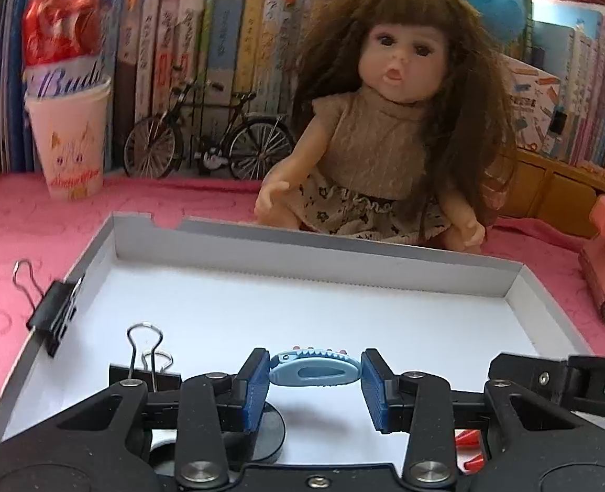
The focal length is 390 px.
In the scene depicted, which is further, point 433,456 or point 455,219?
point 455,219

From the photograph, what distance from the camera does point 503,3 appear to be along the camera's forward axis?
12.28 inches

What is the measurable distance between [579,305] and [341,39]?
321 millimetres

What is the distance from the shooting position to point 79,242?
256 millimetres

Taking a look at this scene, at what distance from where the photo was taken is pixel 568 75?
1.177 feet

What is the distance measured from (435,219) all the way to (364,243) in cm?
9.0

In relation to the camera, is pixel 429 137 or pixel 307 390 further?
pixel 429 137

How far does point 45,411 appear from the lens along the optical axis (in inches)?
5.23

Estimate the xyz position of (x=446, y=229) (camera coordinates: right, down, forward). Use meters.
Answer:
(0.118, -0.015, 0.307)

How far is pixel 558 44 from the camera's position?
35.3 centimetres

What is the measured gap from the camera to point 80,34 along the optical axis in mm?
230

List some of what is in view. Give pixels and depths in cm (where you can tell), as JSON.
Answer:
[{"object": "shallow white box", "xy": [426, 259], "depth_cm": 26.3}, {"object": "small blue clip", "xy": [314, 369], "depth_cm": 13.4}, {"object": "black binder clip", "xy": [145, 374]}]

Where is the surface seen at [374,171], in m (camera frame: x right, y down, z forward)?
(0.058, -0.061, 0.309)

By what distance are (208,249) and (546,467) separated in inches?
8.79

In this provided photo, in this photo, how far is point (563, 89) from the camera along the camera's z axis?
367mm

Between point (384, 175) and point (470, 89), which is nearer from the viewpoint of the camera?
point (470, 89)

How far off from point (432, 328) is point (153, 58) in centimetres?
34.2

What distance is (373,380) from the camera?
0.114 m
